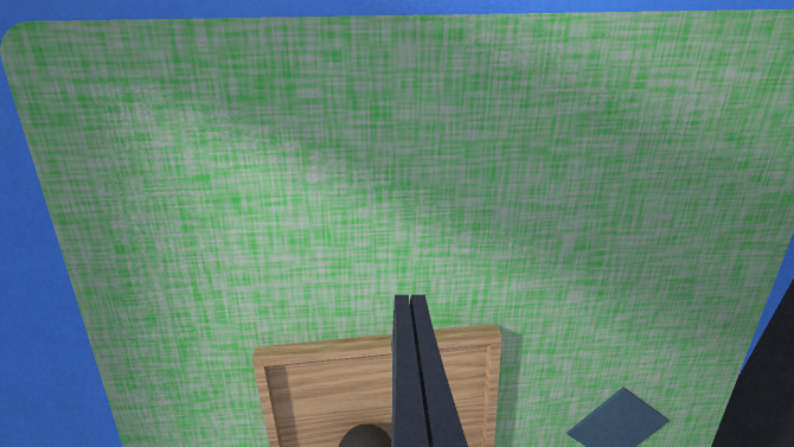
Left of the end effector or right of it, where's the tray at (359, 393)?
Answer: Left.
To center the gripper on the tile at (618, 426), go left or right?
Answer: Right.
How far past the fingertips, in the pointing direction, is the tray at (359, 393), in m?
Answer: 0.097 m.
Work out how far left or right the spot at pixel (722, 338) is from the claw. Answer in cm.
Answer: 23.2 cm to the right.
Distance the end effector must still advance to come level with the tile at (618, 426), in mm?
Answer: 105 mm.
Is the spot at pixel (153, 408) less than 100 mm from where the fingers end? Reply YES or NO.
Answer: NO.
